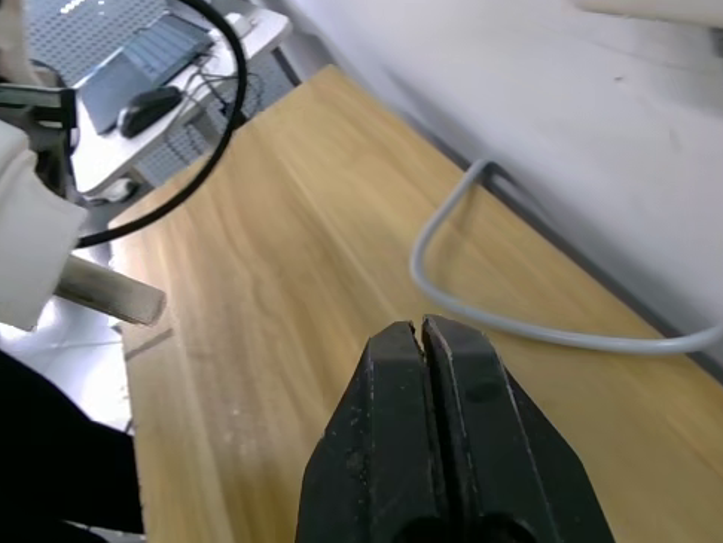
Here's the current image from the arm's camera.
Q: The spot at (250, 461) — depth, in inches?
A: Maybe 12.3 inches.
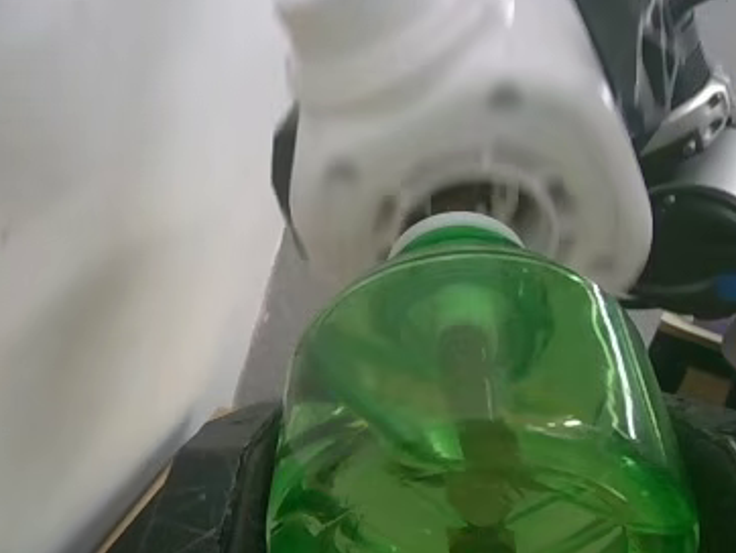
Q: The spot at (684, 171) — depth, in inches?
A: Maybe 11.5 inches.
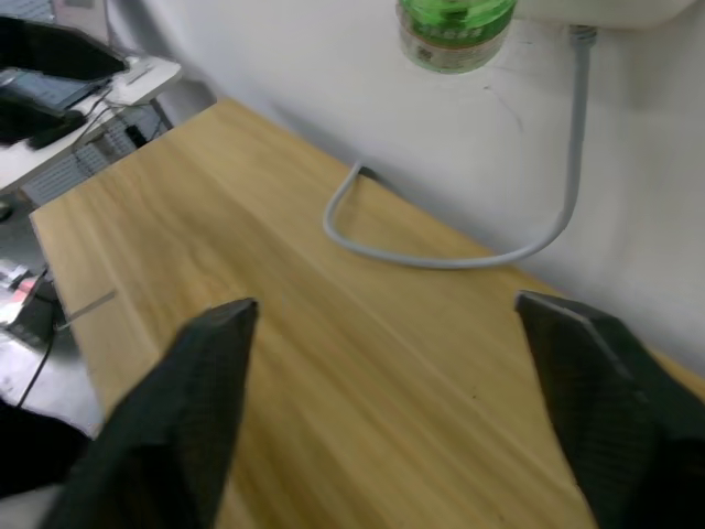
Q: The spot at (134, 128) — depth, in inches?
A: Maybe 30.0 inches.
